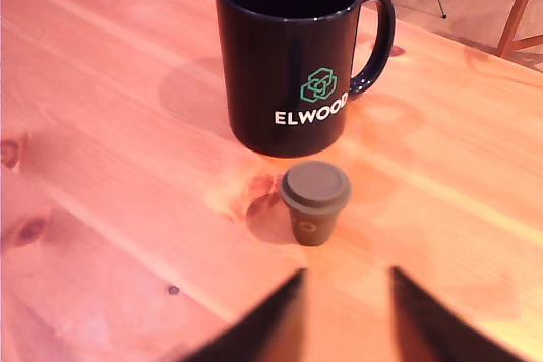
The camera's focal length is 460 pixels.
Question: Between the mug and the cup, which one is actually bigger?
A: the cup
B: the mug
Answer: B

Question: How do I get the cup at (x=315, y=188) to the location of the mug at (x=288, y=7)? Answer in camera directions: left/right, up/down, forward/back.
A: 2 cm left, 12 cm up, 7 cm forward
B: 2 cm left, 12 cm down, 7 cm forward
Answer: A

